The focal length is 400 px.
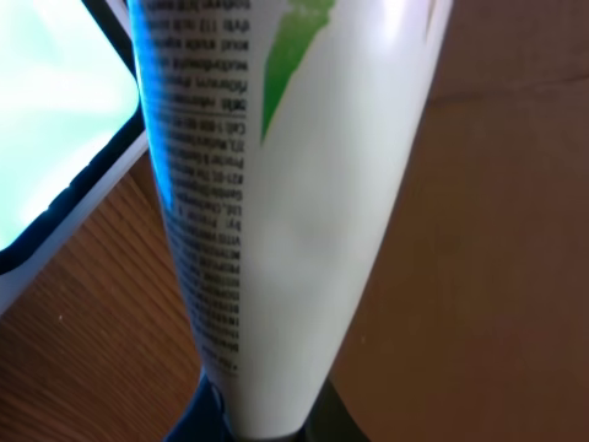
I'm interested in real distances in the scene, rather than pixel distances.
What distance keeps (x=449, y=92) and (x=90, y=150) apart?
16.1 cm

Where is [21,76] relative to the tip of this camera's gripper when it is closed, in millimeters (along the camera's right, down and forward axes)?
(-67, -74, 8)

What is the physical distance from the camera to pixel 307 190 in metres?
0.06

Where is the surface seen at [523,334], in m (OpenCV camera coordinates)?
(0.154, 0.077, 0.279)

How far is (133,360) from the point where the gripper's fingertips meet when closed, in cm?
16.0

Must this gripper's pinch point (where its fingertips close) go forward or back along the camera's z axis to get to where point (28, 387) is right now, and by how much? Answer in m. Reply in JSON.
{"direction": "forward", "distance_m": 0.070}

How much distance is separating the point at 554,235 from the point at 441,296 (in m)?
0.08

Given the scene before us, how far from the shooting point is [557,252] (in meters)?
0.23

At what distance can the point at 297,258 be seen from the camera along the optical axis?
6.4 centimetres

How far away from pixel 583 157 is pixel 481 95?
6.0 centimetres

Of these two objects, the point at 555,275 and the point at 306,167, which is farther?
the point at 555,275

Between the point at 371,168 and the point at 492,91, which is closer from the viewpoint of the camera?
the point at 371,168

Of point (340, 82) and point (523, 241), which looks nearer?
point (340, 82)

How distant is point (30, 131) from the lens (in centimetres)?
10.7

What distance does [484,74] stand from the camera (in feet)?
0.61

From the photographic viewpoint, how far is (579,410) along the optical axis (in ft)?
1.03

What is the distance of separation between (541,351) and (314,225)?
29.1 centimetres

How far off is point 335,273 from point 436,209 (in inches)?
7.13

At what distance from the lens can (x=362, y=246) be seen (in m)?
0.07

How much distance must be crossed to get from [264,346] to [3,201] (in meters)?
0.09

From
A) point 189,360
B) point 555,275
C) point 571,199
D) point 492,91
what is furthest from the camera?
point 189,360

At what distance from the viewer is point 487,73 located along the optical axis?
0.607 ft

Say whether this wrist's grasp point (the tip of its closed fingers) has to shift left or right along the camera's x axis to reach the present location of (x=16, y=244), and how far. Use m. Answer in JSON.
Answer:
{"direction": "left", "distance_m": 0.074}

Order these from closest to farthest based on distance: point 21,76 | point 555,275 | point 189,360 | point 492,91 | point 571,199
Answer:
point 21,76, point 492,91, point 571,199, point 555,275, point 189,360

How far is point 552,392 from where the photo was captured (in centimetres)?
30.9

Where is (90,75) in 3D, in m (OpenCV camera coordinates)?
(-0.064, -0.046, 0.120)

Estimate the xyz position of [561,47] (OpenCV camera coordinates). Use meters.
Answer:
(0.111, -0.072, 0.173)
